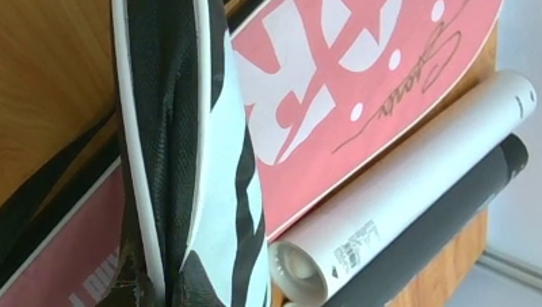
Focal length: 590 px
What's the distance to the spot at (x=468, y=122) from the camera position?
About 0.651 m
What distance is there between the spot at (x=99, y=39) and the spot at (x=46, y=257)?
About 0.121 m
Nearer to camera: the spot at (x=99, y=39), or the spot at (x=165, y=280)?
The spot at (x=165, y=280)
Check whether the distance from the camera to the spot at (x=160, y=12) exceeds 0.19 m. Reply YES or NO.
NO
The spot at (x=319, y=158) vs the spot at (x=217, y=46): is the first one nearer the camera? Reply YES or NO.
NO
What is the distance between the camera and the spot at (x=46, y=257)?
About 0.299 m
Measure the spot at (x=319, y=158) to the spot at (x=217, y=46), straight line.
About 0.339 m
